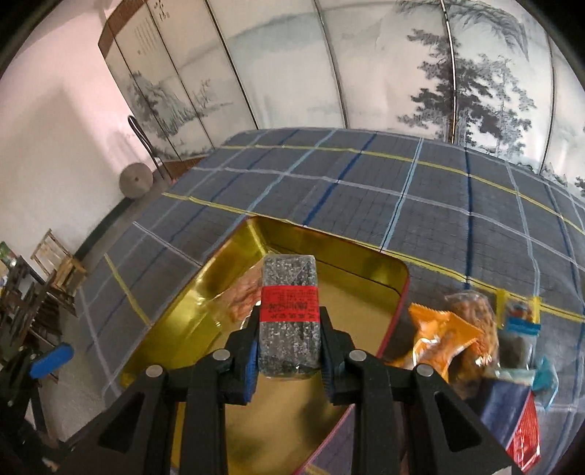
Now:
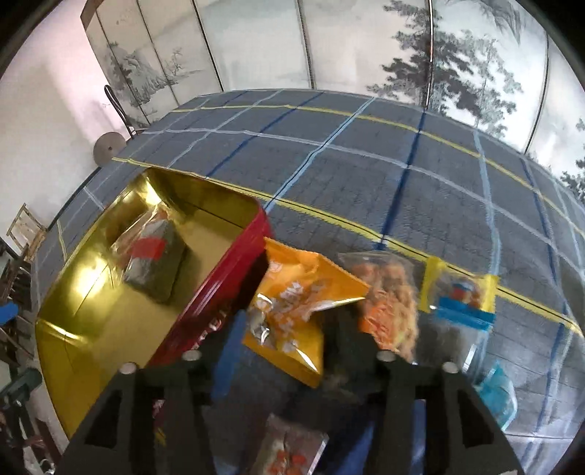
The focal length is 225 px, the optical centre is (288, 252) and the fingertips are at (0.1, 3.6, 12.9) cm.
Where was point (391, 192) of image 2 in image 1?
[465, 239]
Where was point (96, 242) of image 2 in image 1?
[194, 292]
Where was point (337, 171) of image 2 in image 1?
[422, 223]
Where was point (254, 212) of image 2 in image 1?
[404, 276]
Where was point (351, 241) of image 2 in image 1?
[448, 284]
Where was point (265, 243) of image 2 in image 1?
[409, 306]
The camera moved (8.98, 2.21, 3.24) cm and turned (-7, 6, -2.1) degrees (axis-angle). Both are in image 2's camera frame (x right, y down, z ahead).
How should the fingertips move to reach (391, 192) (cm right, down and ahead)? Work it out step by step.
Same point in image 1: (465, 239)
Lens distortion: too large to triangulate
Estimated depth ≈ 18.8 cm
Right of the camera ≈ 9.6 cm
Down from the camera ≈ -5.5 cm
Offset = (right, down, depth) − fingertips = (9.6, -5.5, 18.8) − (0.1, 3.6, 12.9) = (9.5, -9.1, 5.9) cm
Between the fingers? no
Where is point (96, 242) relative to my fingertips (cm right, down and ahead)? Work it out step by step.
Same point in image 1: (194, 292)
Lens distortion: too large to triangulate
Estimated depth ≈ 17.6 cm
Right of the camera ≈ -20.6 cm
Down from the camera ≈ -1.0 cm
Offset = (right, down, depth) − fingertips = (-20.6, -1.0, 17.6) − (0.1, 3.6, 12.9) = (-20.7, -4.6, 4.7) cm
Between the fingers? no
